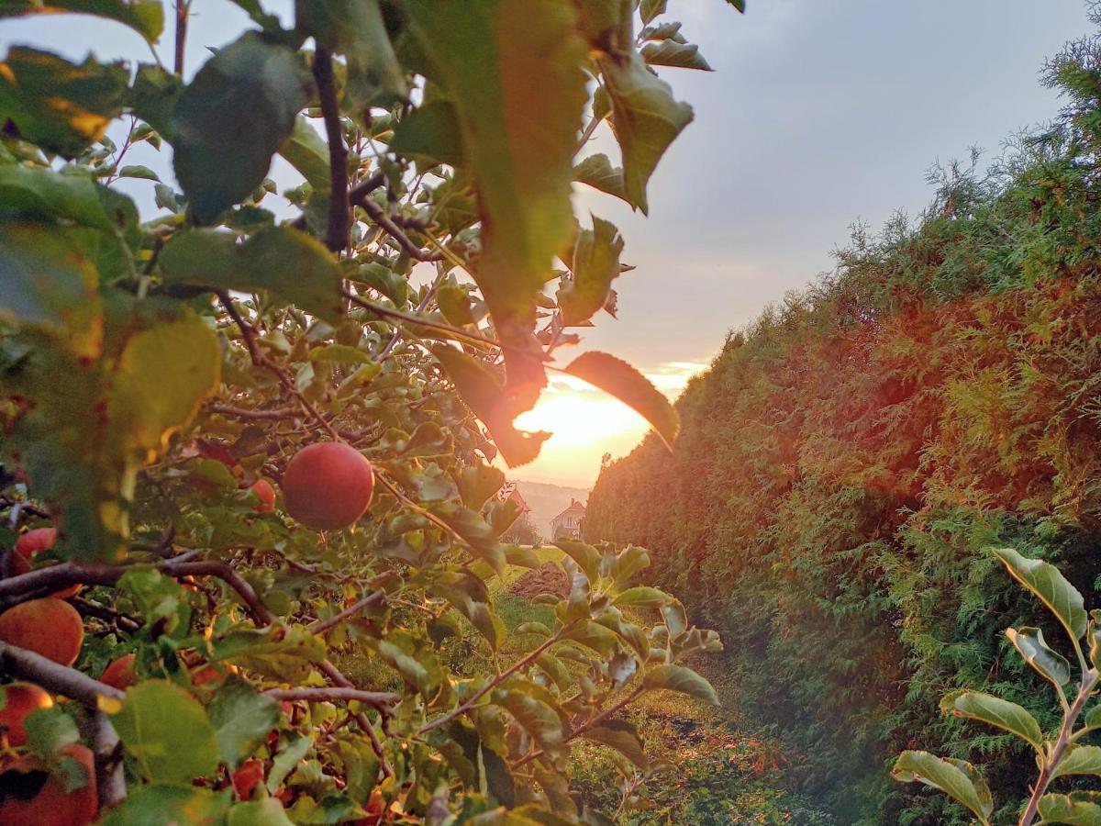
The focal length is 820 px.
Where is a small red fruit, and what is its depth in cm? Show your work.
Location: (328, 485)
Edge pixels: (283, 501), (373, 470)
Size in pixels = √((373 - 283)² + (501 - 470)²) = 95 px
True size ≈ 8.2 cm
Distance from the camera = focal length · true size / size in pixels = 820 · 8.2 / 95 = 70.8 cm
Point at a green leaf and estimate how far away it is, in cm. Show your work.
Location: (236, 122)
Edge pixels: (192, 210), (275, 43)
Size in pixels = √((275 - 192)² + (210 - 43)²) = 186 px
True size ≈ 8.1 cm
Distance from the camera = focal length · true size / size in pixels = 820 · 8.1 / 186 = 35.7 cm
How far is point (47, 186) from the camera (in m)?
0.33
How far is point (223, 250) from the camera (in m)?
0.36
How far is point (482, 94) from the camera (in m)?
0.23
